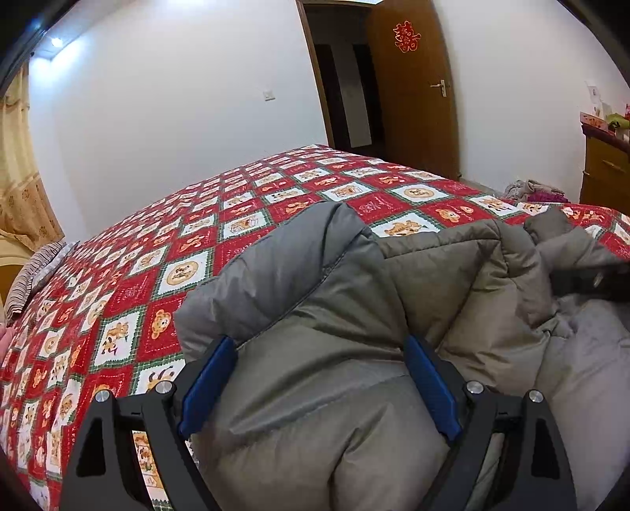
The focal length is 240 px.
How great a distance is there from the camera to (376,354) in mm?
107

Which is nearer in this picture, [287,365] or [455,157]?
[287,365]

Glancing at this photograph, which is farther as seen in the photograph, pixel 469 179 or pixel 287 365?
pixel 469 179

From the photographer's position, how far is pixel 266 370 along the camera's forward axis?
0.10 m

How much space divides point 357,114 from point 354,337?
407.8cm

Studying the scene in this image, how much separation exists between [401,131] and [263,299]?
251.8cm

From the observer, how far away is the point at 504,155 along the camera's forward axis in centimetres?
117.3

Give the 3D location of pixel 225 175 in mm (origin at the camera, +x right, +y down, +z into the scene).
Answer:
(-425, -438, 996)

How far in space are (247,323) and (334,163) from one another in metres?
0.64

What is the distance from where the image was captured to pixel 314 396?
0.09 metres

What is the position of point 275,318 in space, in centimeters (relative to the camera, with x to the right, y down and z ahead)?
(-2.1, 2.4, 11.4)

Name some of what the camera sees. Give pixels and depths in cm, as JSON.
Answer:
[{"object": "bed", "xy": [244, 220], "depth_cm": 42.4}, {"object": "grey puffer jacket", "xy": [315, 315], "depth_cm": 11.0}]

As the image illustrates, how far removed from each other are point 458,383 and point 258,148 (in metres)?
2.01

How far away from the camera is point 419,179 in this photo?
46.1 cm

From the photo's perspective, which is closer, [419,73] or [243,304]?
[243,304]

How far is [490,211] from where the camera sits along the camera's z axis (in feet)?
1.00

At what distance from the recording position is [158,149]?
1.39 m

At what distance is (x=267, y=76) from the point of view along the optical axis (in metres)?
1.43
